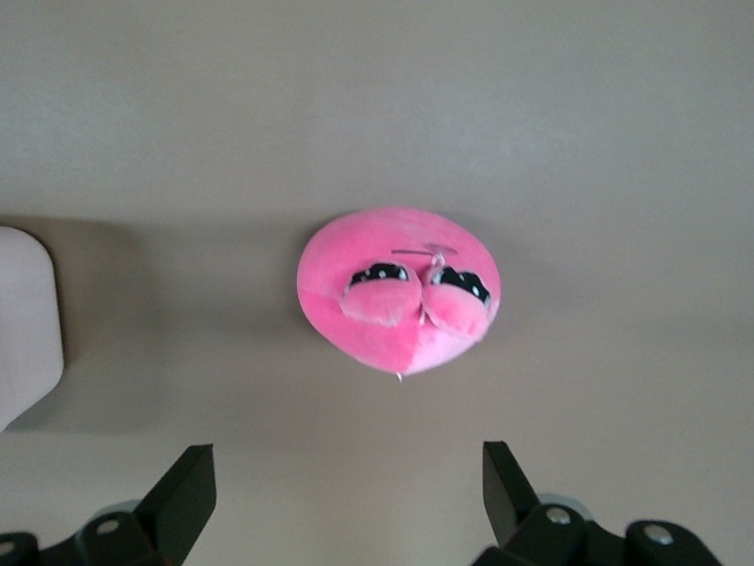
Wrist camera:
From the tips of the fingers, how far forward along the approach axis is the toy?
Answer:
15.7 centimeters along the approach axis.
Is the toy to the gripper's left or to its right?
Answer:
The answer is right.
